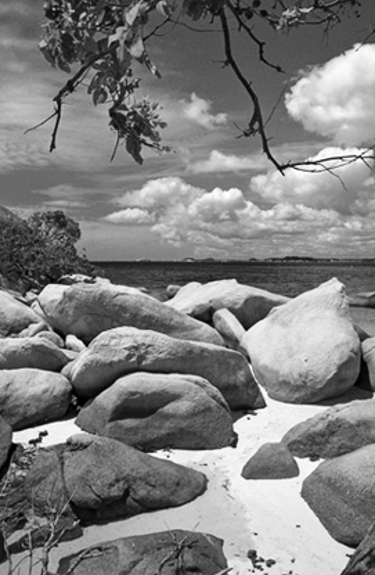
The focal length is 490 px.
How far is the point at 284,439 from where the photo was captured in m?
7.25

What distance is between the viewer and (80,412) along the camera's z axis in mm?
8020

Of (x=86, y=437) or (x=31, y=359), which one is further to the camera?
(x=31, y=359)

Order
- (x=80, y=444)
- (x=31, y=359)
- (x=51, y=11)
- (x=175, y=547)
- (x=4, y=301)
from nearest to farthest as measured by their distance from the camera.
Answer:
1. (x=51, y=11)
2. (x=175, y=547)
3. (x=80, y=444)
4. (x=31, y=359)
5. (x=4, y=301)

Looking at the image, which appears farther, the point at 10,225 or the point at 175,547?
the point at 10,225

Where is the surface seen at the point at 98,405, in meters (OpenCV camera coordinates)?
(-1.39, 1.85, 7.71)

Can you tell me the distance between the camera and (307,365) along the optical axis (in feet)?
30.0

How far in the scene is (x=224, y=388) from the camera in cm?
881

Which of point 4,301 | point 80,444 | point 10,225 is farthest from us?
point 10,225

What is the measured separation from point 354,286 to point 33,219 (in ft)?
99.6

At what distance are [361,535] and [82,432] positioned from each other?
3908 millimetres

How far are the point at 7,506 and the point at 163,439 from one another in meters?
2.30

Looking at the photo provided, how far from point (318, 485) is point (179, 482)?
5.43 ft

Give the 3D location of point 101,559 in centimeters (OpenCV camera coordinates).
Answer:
(-80, 253, 464)

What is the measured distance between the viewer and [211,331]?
1088cm

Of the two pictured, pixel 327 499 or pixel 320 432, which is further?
pixel 320 432

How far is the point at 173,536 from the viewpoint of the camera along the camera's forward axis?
4.71 m

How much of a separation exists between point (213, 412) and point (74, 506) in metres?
2.63

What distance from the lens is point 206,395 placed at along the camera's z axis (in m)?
7.77

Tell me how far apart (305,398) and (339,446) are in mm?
2191

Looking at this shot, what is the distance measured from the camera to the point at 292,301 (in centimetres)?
1152

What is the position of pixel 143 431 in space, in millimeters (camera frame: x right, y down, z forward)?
(-658, 2128, 7294)

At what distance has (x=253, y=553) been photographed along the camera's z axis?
5.10m
